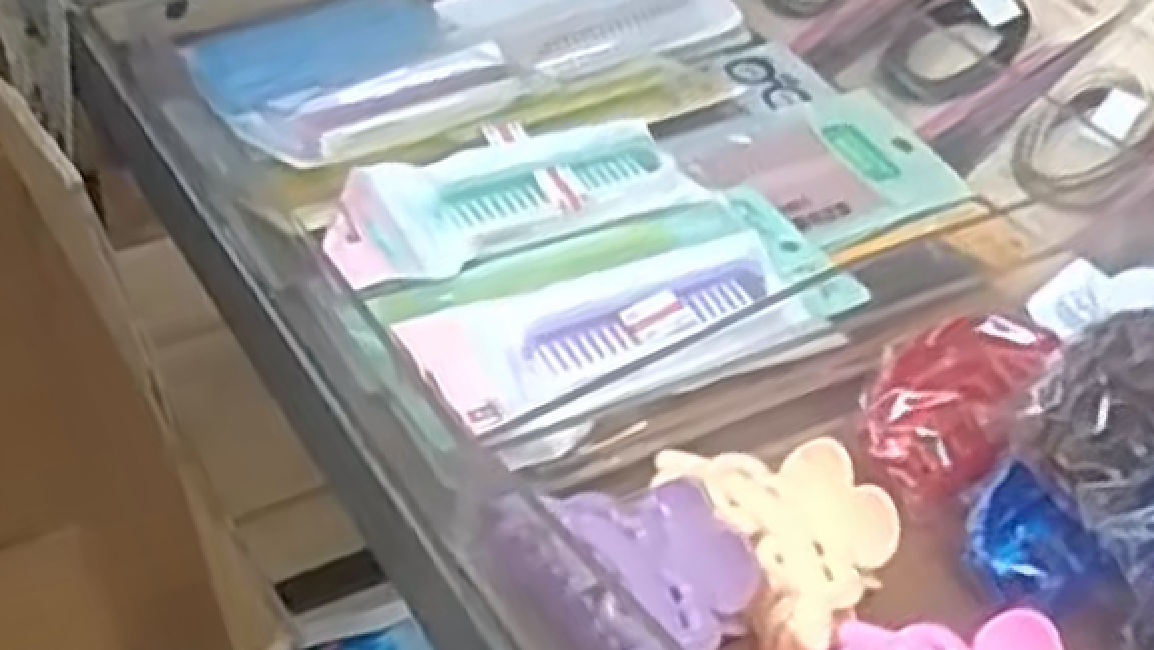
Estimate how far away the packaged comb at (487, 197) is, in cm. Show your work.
Endpoints: (322, 251), (691, 179)
True span ≈ 13.6 cm
Span in the image = sqrt((691 - 322)^2 + (251 - 179)^2) = 376 px
Focal length ≈ 1420 px
Depth = focal length * true span / span in the image = 1420 * 13.6 / 376 = 51.4 cm
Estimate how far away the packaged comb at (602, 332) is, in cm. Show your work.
Endpoints: (436, 396), (862, 286)
True span ≈ 14.4 cm
Span in the image = sqrt((862 - 436)^2 + (396 - 286)^2) = 440 px
Depth = focal length * true span / span in the image = 1420 * 14.4 / 440 = 46.5 cm
